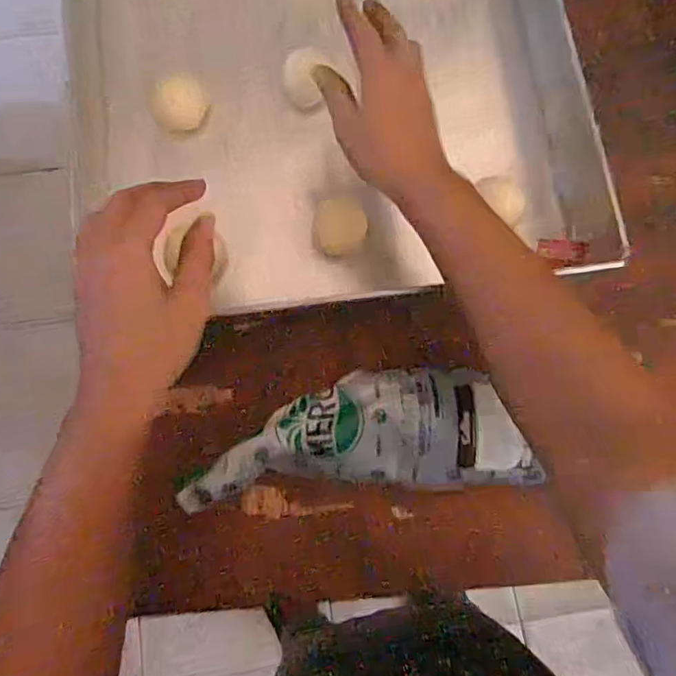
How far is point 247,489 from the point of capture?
38.3 centimetres

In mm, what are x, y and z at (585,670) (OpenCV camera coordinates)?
(190, 257, 437)

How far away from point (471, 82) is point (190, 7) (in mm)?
292

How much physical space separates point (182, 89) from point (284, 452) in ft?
1.05

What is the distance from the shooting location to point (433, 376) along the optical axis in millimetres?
405

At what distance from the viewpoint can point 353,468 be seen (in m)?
0.39

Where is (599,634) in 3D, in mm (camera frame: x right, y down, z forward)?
(206, 236, 448)

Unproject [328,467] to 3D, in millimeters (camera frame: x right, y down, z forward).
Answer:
(-8, 90, 382)

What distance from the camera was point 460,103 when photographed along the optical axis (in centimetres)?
56.7

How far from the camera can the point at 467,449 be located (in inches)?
15.73

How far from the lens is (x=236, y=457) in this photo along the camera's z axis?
1.260 ft

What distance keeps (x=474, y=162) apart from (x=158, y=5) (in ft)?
1.15

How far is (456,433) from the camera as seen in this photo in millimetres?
399

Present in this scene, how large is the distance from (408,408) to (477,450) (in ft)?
0.19

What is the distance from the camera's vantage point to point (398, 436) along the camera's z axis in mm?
394

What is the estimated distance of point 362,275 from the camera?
0.47 metres
